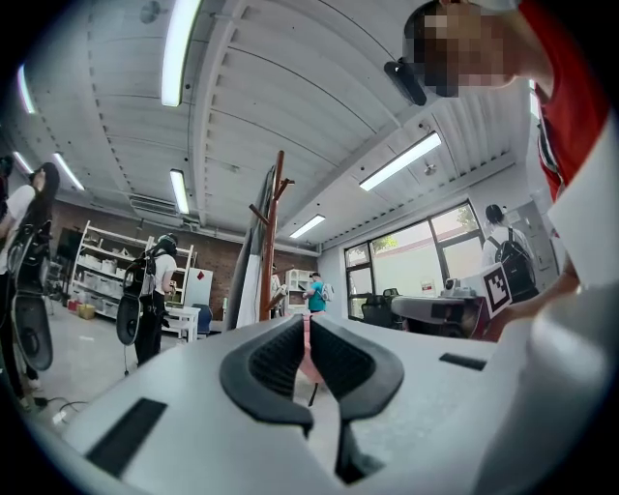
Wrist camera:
Roughly how far is the point at (206, 266) from the point at (364, 176) in the actual scene? Report lengths in m. Answer in JSON. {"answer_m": 4.18}
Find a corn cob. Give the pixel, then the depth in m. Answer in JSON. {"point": null, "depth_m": null}
Locate a stand with one point. Answer in JSON. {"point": [268, 253]}
Distance of the point at (191, 251) from the lens? Report lengths in m. Answer in JSON. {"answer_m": 2.70}
